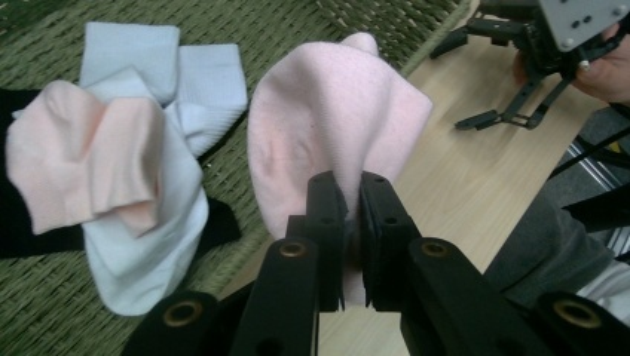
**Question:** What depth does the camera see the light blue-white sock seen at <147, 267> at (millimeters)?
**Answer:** Around 212 millimeters.

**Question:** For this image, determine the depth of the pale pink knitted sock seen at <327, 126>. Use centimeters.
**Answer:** 11.3 centimeters.

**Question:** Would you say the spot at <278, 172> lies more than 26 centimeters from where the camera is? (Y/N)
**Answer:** N

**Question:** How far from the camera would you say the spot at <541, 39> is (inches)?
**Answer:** It's about 11.0 inches away.

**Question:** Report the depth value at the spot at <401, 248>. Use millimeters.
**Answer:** That's 78 millimeters.

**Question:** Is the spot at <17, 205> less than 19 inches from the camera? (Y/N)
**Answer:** Y

